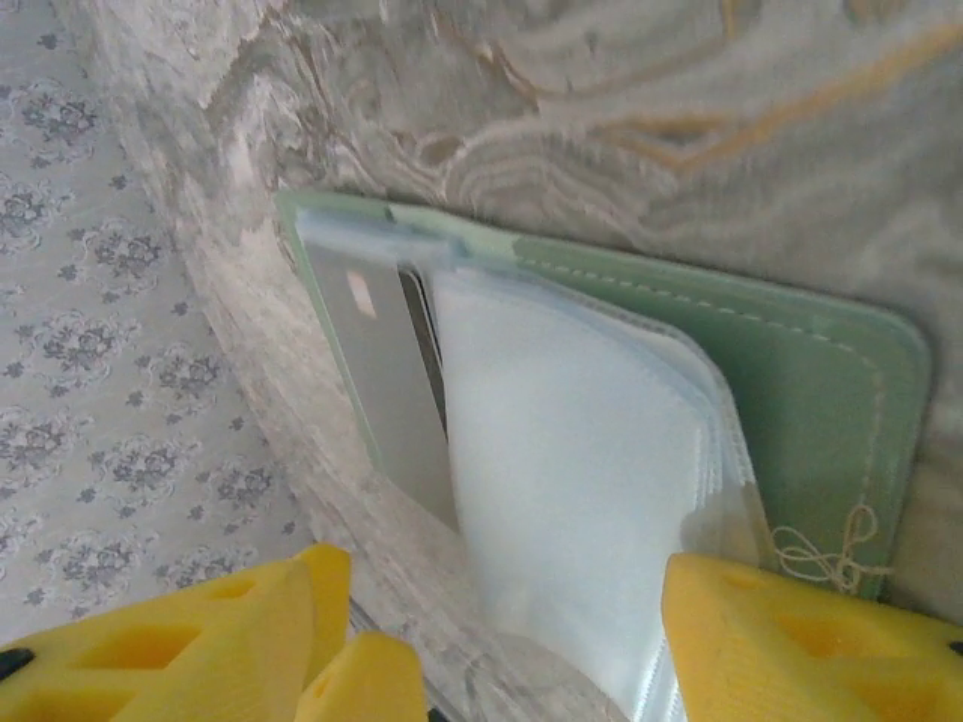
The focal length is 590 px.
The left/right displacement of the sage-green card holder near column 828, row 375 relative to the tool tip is 38 millimeters right.
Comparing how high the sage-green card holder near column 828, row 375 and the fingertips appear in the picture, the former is higher.
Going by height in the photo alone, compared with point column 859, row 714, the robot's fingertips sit higher.
